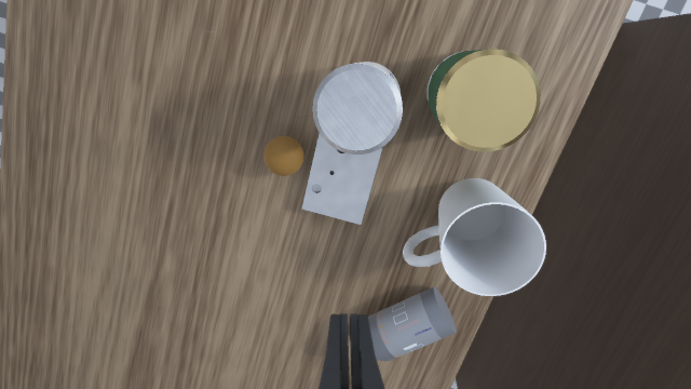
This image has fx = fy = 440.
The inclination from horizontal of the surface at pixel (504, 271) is 86 degrees.
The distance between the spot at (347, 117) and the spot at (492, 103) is 0.106 m.
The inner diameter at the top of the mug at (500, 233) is 0.081 m.
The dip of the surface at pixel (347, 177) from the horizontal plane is 0 degrees.
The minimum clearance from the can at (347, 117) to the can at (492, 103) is 0.025 m.
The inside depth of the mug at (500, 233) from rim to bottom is 0.099 m.
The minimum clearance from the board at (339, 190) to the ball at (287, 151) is 0.009 m.
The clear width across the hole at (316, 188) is 0.010 m.
